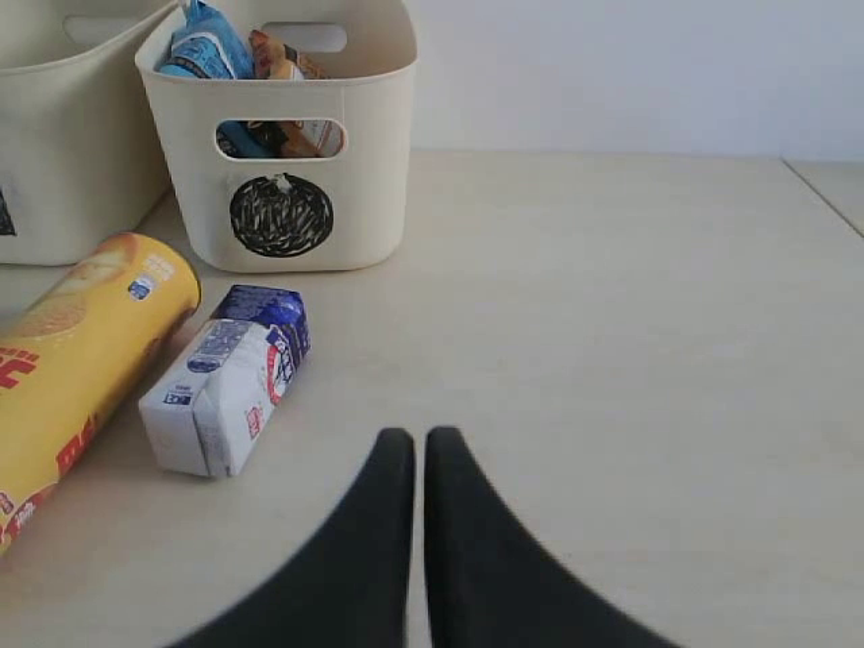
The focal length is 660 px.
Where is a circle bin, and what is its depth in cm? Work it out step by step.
Location: (348, 192)
Opposite edges: (159, 136), (409, 136)
Apparent span = 409 − 159 = 250 px
Actual span ≈ 15.8 cm
Distance from the camera = focal length × actual span ÷ apparent span = 660 × 15.8 ÷ 250 = 41.7 cm
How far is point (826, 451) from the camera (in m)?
0.356
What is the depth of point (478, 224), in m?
0.550
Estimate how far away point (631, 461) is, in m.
0.348
